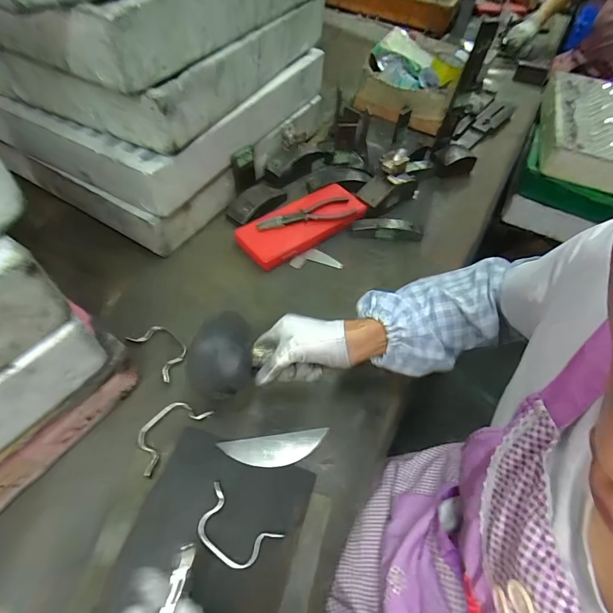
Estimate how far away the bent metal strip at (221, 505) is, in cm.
40.2
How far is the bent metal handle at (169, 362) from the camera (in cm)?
53.5
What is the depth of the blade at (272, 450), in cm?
46.9
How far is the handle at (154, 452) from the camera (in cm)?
46.8
